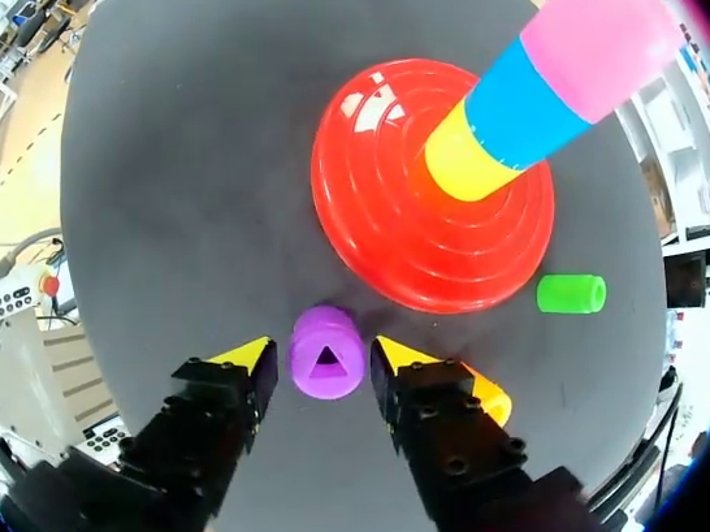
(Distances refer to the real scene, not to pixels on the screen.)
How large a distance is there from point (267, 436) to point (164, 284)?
0.383 ft

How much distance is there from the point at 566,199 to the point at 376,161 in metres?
0.17

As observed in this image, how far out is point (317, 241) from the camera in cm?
15.3

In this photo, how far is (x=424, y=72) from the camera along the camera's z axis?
14.2 cm

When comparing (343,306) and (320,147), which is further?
(343,306)

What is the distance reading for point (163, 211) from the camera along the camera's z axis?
142 millimetres

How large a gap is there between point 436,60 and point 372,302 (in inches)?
7.51

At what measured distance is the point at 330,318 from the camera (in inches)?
4.82

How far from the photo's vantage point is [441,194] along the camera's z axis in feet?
0.45

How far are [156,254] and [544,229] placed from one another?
248mm

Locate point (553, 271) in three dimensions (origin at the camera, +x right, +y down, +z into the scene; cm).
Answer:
(15.3, 0.8, 17.1)

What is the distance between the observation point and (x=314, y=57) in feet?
0.51

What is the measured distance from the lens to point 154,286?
141 millimetres

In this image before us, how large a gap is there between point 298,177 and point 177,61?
0.16 metres

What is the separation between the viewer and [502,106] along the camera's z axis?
7.3 cm

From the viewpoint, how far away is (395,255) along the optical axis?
134 millimetres

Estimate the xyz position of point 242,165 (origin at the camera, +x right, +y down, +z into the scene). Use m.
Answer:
(-0.068, -0.060, 0.149)

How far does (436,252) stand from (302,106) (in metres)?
0.12

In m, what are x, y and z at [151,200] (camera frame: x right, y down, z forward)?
(-0.134, -0.041, 0.141)

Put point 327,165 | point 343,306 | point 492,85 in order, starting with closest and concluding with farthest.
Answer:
point 492,85
point 327,165
point 343,306

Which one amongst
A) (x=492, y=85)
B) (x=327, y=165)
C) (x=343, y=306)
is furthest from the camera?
(x=343, y=306)

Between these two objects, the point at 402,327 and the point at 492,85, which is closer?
the point at 492,85
